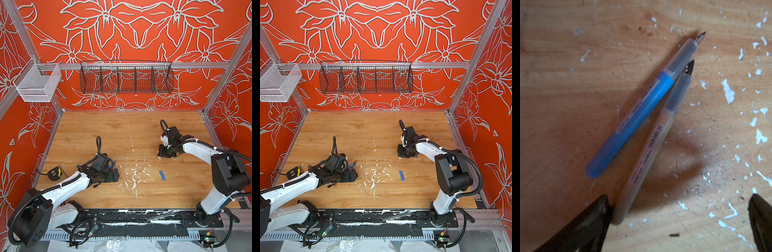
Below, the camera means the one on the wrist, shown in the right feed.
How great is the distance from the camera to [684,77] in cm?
9.7

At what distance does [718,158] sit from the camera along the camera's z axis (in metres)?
0.117

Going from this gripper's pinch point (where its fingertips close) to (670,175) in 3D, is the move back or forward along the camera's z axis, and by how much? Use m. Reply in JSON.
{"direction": "forward", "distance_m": 0.021}

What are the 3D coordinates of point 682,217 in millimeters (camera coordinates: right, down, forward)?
(32, 73, 119)

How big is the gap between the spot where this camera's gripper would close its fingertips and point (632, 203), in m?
0.037

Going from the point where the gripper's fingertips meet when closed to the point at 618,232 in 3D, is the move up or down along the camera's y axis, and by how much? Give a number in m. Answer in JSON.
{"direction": "down", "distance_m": 0.027}

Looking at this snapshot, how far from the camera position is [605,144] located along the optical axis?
0.331 feet

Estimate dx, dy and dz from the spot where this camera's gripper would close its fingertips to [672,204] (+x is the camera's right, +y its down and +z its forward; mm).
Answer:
(2, 13, 24)

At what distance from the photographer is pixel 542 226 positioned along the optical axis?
0.363 feet

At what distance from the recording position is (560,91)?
10.2 cm

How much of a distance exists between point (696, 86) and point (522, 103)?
4.45 inches

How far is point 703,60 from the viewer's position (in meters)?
0.106

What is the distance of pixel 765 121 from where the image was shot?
0.117m

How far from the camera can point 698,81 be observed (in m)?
0.108

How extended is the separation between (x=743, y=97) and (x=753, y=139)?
1.59 inches

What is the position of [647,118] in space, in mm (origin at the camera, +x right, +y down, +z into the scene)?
(2, -6, 108)

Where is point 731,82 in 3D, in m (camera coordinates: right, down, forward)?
(0.075, -0.036, 0.110)

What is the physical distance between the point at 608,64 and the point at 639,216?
0.350 feet

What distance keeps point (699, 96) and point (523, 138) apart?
0.387 feet

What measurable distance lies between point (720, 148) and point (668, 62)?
0.081 metres

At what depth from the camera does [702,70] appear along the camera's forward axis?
10.7 centimetres
